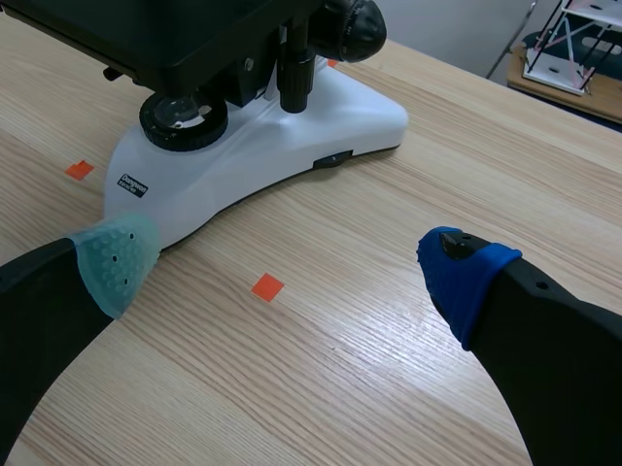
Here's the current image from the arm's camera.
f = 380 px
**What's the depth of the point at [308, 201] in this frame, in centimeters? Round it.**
36 centimeters.

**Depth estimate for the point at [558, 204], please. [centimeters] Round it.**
38 centimeters.

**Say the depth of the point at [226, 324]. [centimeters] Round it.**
29 centimeters.

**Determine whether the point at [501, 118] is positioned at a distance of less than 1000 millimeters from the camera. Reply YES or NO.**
YES.

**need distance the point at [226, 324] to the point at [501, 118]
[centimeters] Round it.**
39 centimeters.

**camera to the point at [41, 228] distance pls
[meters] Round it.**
0.32 meters.

